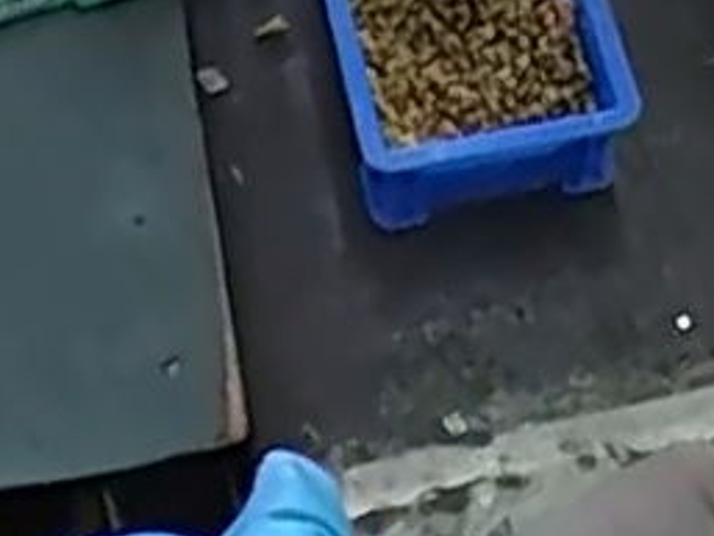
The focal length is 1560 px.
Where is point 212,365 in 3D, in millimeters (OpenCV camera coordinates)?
(-51, 34, 553)

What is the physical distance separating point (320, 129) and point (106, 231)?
0.088 m

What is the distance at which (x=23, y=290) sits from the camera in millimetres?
559

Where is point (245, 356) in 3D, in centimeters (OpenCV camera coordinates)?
(-3.9, 3.1, 55.5)

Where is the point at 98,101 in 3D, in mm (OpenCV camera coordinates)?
(-97, -63, 589)

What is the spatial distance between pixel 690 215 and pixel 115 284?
0.212 meters

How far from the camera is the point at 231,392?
549mm

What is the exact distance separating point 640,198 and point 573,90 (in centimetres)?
5.1

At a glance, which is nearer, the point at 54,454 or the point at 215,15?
the point at 54,454

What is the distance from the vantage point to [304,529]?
1.188 ft

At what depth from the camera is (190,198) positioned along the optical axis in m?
0.578

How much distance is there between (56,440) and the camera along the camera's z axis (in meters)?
0.540

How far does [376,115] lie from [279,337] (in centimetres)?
8.7

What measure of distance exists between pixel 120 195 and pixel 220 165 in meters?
0.039

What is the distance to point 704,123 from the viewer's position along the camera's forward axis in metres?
0.587

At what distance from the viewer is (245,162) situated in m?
0.587

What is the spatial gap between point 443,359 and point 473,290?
0.029 meters

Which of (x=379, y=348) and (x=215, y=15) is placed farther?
(x=215, y=15)

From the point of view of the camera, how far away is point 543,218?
0.576m

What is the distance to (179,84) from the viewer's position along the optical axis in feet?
1.953
